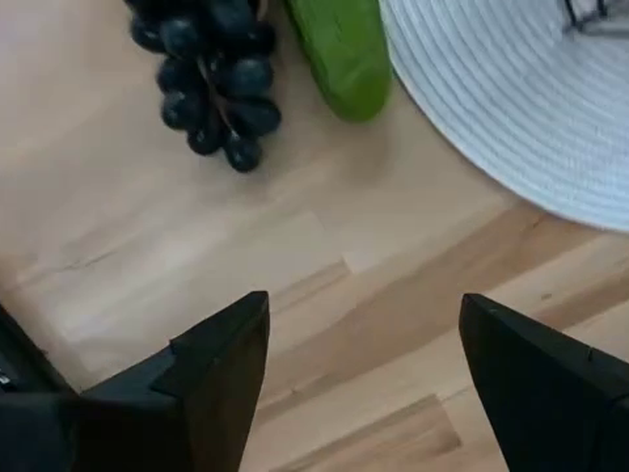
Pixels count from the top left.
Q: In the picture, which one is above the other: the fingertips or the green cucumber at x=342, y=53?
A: the green cucumber at x=342, y=53
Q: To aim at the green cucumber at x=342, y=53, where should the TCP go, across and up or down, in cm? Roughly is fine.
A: 1 left, 7 up
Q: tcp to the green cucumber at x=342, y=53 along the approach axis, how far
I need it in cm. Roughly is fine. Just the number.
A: 9
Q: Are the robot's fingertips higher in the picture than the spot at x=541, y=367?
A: yes
